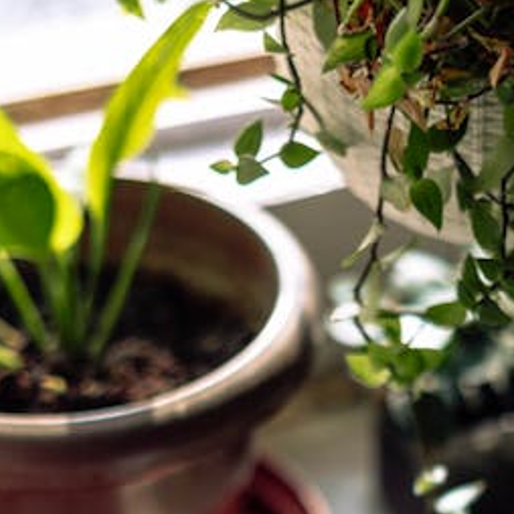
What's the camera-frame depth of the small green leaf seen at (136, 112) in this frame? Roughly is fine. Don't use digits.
Ninety-five centimetres
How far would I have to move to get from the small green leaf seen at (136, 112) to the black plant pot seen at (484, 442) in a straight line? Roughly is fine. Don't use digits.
Twenty-three centimetres
